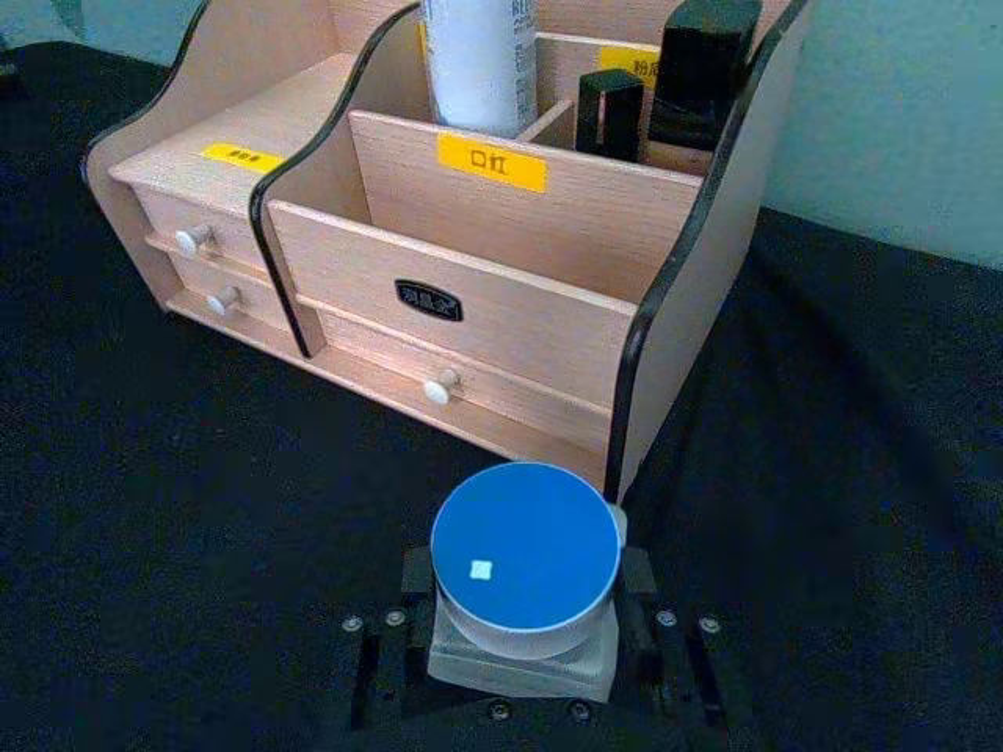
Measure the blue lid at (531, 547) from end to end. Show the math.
Actual size ≈ 4.5 cm
Edge pixels: (431, 547), (619, 547)
Apparent size = 619 − 431 = 188 px
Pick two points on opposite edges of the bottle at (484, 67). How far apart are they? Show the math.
Actual size ≈ 4.2 cm
Edge pixels: (429, 69), (534, 67)
Apparent size = √((534 − 429)² + (69 − 67)²) = 105 px
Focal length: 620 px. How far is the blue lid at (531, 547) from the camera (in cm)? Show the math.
Depth = focal length × actual size / apparent size = 620 × 4.5 / 188 = 14.8 cm
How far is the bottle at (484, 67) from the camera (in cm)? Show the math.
Depth = focal length × actual size / apparent size = 620 × 4.2 / 105 = 24.8 cm
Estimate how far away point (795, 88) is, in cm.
34.2
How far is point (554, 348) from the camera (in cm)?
21.7
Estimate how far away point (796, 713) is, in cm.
19.1
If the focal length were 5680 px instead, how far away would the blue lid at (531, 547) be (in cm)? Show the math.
Depth = focal length × actual size / apparent size = 5680 × 4.5 / 188 = 136.0 cm
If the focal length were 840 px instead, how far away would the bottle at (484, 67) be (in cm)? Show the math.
Depth = focal length × actual size / apparent size = 840 × 4.2 / 105 = 33.6 cm
